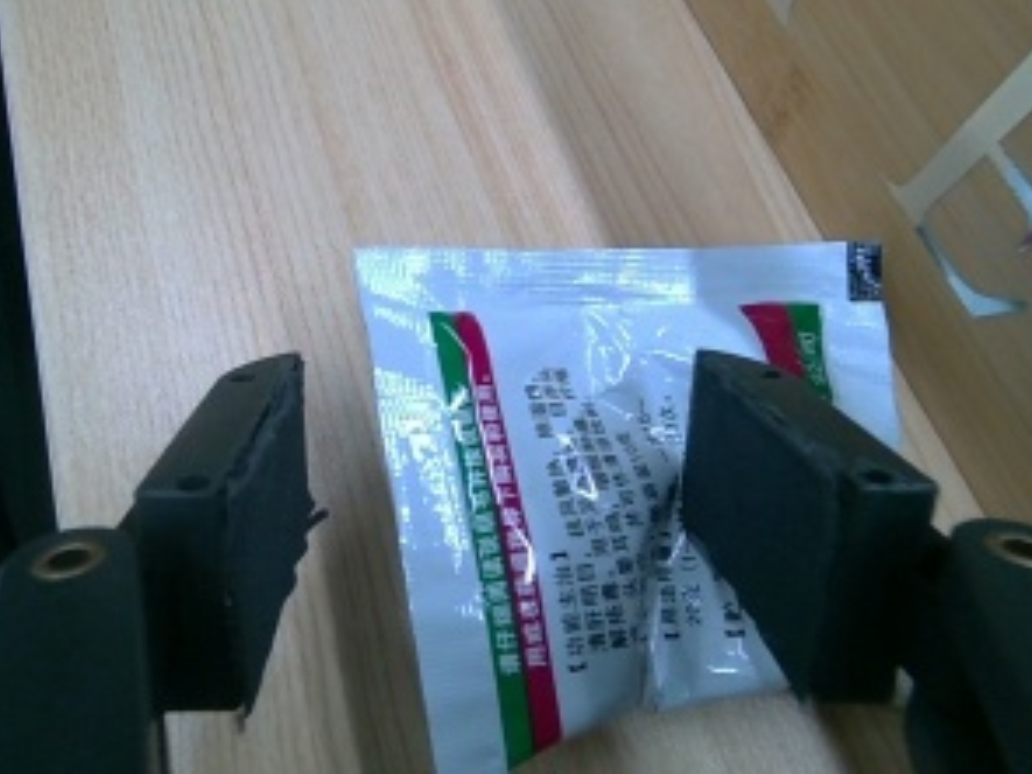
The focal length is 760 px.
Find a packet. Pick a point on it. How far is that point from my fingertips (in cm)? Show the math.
Where the fingertips would meet: at (496, 398), depth ≈ 11.2 cm
Packet: at (578, 618), depth ≈ 9.0 cm
Ahead = object depth − fingertip depth = 9.0 − 11.2 = -2.2 cm
Right of the fingertips ≈ 0.8 cm
Down from the fingertips ≈ 2.5 cm
Straight-line distance = √(ahead² + right² + down²) = √((-2.2)² + 0.8² + 2.5²) = 3.4 cm
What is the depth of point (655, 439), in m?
0.104
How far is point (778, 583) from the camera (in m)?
0.073
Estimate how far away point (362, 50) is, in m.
0.154
